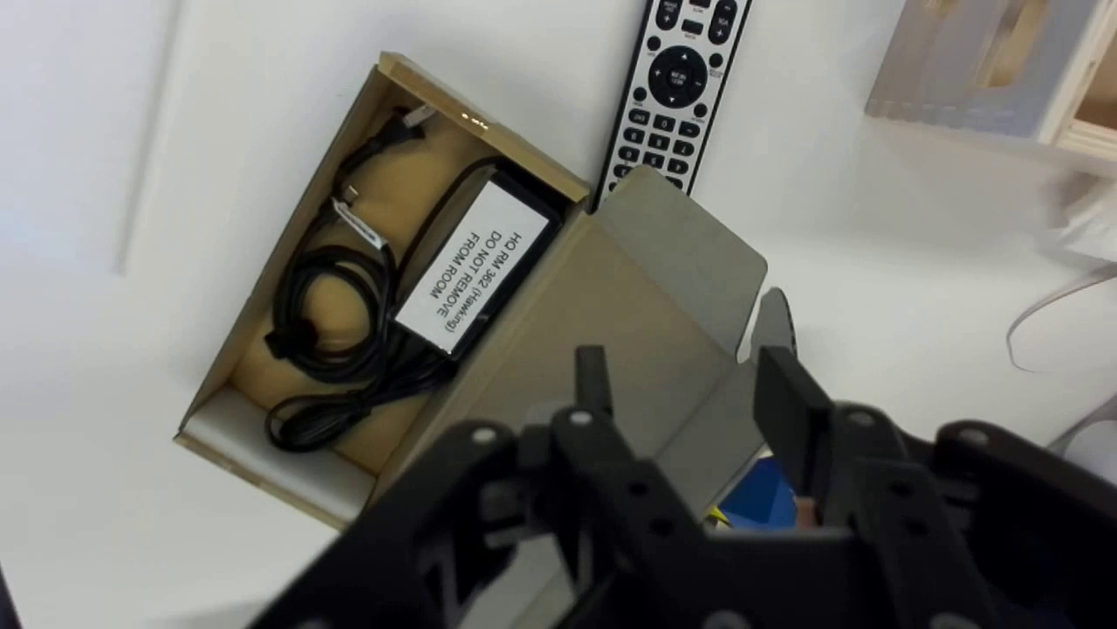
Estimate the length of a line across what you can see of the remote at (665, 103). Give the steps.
Actual size: about 4.8 cm
Edges: (624, 92), (714, 117)
Size in the image = sqrt((714 - 624)^2 + (117 - 92)^2) = 93 px
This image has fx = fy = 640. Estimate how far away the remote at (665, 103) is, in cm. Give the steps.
Depth = focal length * actual size / size in the image = 640 * 4.8 / 93 = 33.0 cm
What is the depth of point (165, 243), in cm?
37.4
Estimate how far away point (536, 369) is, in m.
0.33
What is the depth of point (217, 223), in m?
0.37
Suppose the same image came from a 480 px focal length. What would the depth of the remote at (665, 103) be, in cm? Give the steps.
Depth = focal length * actual size / size in the image = 480 * 4.8 / 93 = 24.8 cm
